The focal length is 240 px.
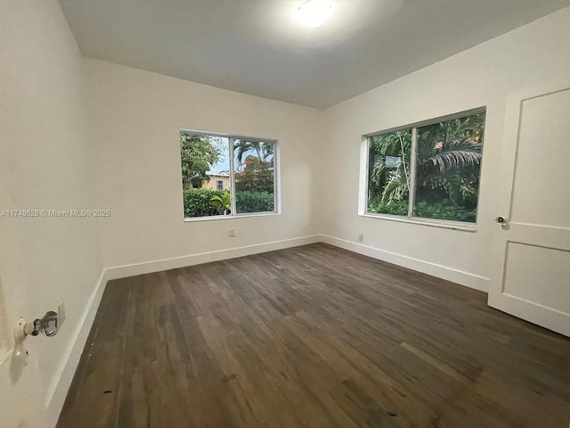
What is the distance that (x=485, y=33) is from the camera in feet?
8.12

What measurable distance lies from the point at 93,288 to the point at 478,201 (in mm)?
4336

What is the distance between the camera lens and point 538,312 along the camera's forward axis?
84.9 inches

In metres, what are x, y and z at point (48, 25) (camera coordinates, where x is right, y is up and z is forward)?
(-1.71, 1.36, 1.74)

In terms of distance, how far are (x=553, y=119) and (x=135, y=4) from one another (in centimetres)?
367

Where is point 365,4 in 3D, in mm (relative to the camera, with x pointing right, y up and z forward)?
(690, 1787, 2064)

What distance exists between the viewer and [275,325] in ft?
7.16

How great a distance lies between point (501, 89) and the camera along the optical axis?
2.55 meters

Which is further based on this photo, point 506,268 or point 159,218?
point 159,218

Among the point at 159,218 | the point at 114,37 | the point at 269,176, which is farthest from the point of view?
the point at 269,176

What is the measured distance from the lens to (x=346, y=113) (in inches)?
174

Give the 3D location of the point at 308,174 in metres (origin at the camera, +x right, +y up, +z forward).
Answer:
(0.48, 0.81, 4.96)

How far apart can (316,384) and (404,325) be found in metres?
1.09

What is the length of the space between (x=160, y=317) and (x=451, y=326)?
2.68 m

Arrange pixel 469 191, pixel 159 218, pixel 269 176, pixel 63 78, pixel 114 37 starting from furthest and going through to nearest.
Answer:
pixel 269 176 > pixel 159 218 > pixel 469 191 > pixel 114 37 > pixel 63 78

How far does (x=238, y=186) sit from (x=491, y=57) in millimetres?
3688

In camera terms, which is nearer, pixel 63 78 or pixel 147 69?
pixel 63 78

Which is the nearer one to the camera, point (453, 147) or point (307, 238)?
point (453, 147)

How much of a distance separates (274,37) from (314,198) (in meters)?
3.06

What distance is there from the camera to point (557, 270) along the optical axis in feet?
6.80

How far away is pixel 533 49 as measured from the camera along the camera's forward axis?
2324 mm

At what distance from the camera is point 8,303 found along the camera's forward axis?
57cm

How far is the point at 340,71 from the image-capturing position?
10.7 ft
